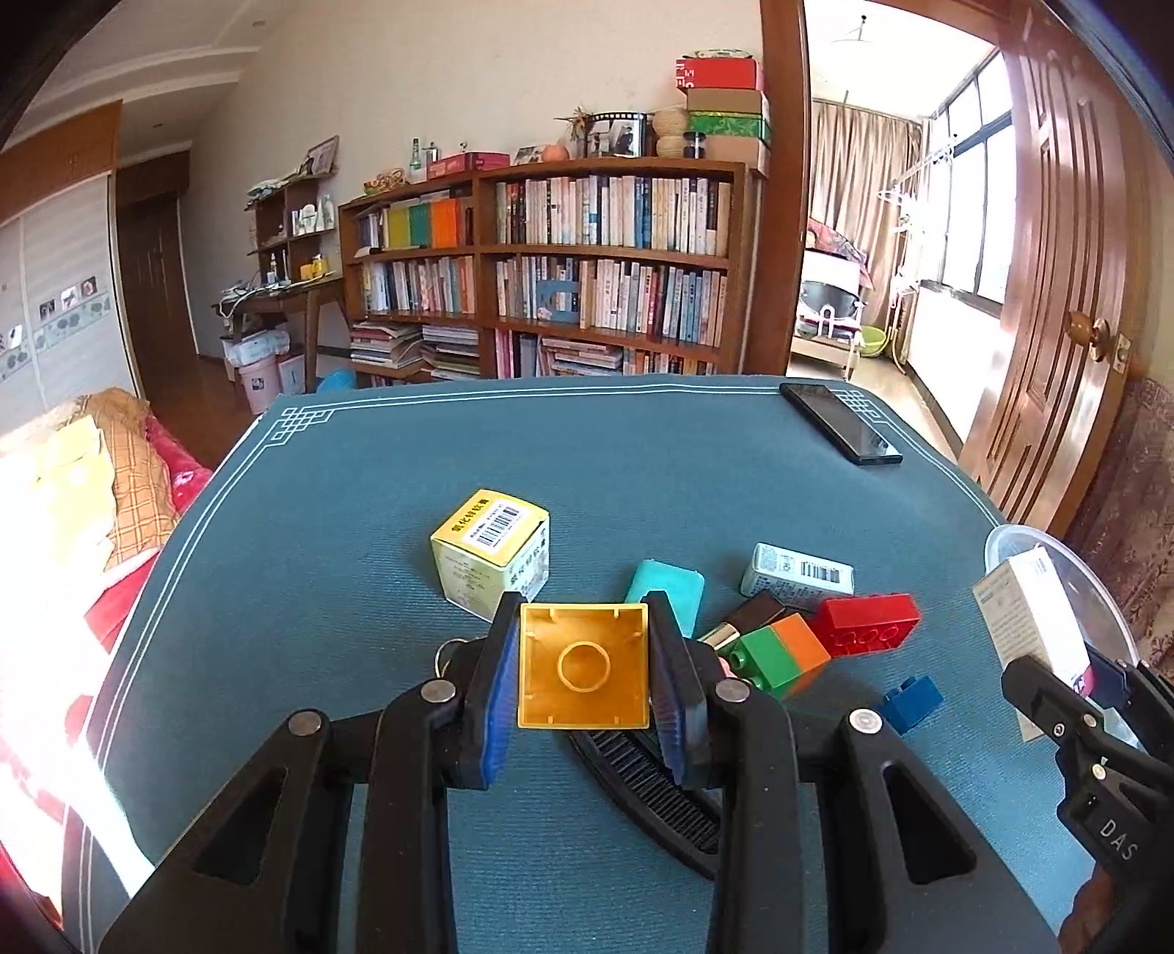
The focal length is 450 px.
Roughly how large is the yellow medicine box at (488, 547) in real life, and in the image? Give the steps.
Real size ≈ 6.2 cm
Edge pixels: (454, 513), (536, 595)
Size in the image = √((536 - 454)² + (595 - 513)²) = 116 px
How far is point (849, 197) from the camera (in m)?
3.277
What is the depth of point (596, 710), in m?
0.097
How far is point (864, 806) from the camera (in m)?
0.042
